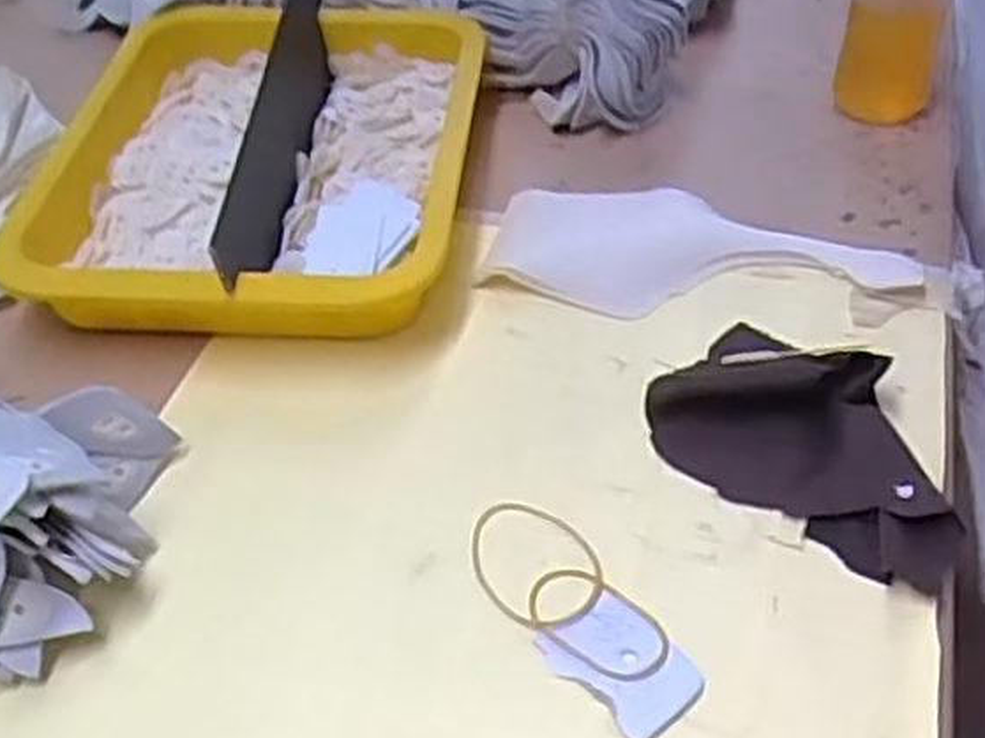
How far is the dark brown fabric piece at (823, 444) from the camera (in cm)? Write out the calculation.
Edge pixels: (651, 381), (957, 555)
True span ≈ 13.8 cm
Apparent span = √((957 - 651)² + (555 - 381)²) = 352 px
Focal length ≈ 1120 px
Depth = focal length × true span / apparent span = 1120 × 13.8 / 352 = 43.9 cm
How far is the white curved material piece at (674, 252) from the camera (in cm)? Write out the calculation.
Edge pixels: (477, 272), (927, 272)
True span ≈ 21.4 cm
Apparent span = 927 - 477 = 450 px
Depth = focal length × true span / apparent span = 1120 × 21.4 / 450 = 53.3 cm
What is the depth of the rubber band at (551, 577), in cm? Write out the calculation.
Edge pixels: (481, 512), (584, 615)
True span ≈ 5.3 cm
Apparent span = √((584 - 481)² + (615 - 512)²) = 146 px
Depth = focal length × true span / apparent span = 1120 × 5.3 / 146 = 40.7 cm
